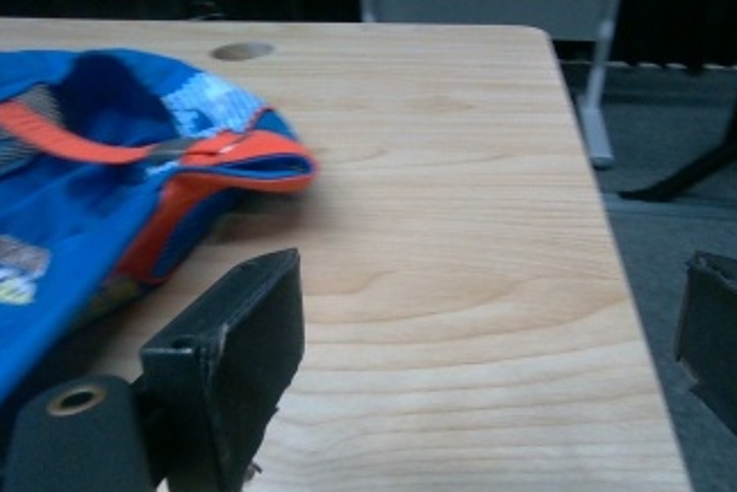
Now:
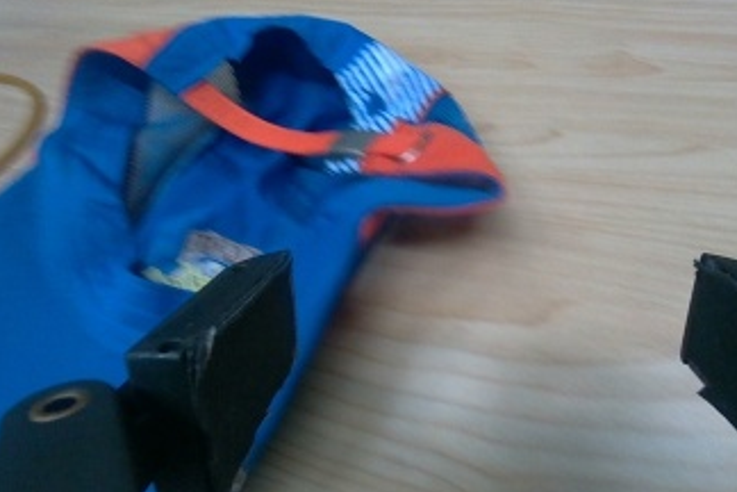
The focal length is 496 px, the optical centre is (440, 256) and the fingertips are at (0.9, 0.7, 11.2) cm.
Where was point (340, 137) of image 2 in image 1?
[161, 145]
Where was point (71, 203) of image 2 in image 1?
out of view
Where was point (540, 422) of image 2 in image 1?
[359, 372]
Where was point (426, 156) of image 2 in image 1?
[242, 146]
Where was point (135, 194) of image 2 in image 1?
out of view
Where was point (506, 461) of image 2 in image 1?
[320, 409]
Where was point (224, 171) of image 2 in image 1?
[31, 188]
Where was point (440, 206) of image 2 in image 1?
[251, 182]
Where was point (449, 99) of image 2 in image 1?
[274, 113]
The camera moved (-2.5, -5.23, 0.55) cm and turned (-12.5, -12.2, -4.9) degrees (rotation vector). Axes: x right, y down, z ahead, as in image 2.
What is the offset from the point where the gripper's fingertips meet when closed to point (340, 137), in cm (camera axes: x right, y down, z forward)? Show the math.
In image 1: (161, 145)
Lens distortion: small
Without the rotation = (161, 145) rotated by (12.5, 12.2, 4.9) degrees = (286, 20)
Disparity in y = 20 - 137 = -117 px
Pixels from centre = 20 - 256 = -236 px
Depth = (focal length × move down - pixels from centre × move ahead) / disparity = (496 × (-5.23) - (-236) × 0.55) / (-117) = (-2594.08 - (-129.8)) / (-117) = -2464.28 / (-117) = 21.1 cm
Right of the camera = (x - centre x) × depth / focal length = (340 - 440) × 21.1 / 496 = -4.3 cm
Down from the camera = (y - centre y) × depth / focal length = (137 - 256) × 21.1 / 496 = -5.1 cm
Offset = (right, down, depth) - fingertips = (-4.3, -5.1, 21.1) - (0.9, 0.7, 11.2) = (-5.2, -5.8, 9.9) cm
Between the fingers? no
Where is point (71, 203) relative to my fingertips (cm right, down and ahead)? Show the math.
In image 1: out of view, so can't triangulate
Depth by eye ≈ 20.4 cm
Right of the camera = (x - centre x) × depth / focal length = (71 - 440) × 20.4 / 496 = -15.2 cm
Down from the camera = (y - centre y) × depth / focal length = (203 - 256) × 20.4 / 496 = -2.2 cm
Offset = (right, down, depth) - fingertips = (-15.2, -2.2, 20.4) - (0.9, 0.7, 11.2) = (-16.1, -2.9, 9.2) cm
Between the fingers? no
